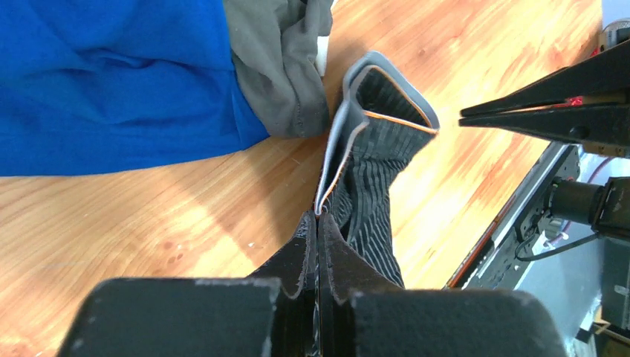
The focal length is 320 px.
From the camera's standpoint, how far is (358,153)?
229 mm

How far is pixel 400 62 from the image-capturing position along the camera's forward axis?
29.6cm

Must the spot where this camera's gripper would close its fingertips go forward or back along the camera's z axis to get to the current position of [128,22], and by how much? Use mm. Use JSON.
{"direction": "back", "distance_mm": 19}

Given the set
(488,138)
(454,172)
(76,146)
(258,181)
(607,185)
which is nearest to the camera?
(76,146)

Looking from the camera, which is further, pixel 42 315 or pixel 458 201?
pixel 458 201

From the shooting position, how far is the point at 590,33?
505mm

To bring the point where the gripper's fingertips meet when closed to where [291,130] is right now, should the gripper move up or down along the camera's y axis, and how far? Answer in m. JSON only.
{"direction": "up", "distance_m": 0.050}

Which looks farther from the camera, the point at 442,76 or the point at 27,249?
the point at 442,76

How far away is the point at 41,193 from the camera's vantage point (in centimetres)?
17.0

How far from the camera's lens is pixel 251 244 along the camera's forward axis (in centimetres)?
24.5

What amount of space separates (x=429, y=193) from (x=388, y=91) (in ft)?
0.47

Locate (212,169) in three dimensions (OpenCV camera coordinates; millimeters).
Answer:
(-74, -8, 218)

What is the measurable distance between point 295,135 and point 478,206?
30.5 cm

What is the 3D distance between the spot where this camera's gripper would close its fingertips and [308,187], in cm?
11.6

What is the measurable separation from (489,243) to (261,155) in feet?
1.25

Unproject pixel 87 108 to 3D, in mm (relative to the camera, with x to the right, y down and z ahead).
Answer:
(-113, -36, 154)

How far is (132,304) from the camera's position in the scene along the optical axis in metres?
0.03

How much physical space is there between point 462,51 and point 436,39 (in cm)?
4.5

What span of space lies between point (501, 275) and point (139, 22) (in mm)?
531

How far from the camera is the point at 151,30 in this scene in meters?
0.14

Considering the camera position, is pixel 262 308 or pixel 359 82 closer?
pixel 262 308

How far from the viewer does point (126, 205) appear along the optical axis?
0.636ft

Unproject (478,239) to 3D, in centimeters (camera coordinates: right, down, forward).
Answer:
(21.3, 7.7, 43.0)

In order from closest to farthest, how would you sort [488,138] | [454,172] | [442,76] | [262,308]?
[262,308], [442,76], [454,172], [488,138]

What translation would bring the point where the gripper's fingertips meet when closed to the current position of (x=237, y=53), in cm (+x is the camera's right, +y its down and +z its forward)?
(-4.2, -8.4, 1.8)

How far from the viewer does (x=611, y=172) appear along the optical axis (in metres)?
0.60

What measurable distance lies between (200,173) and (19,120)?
0.304 feet
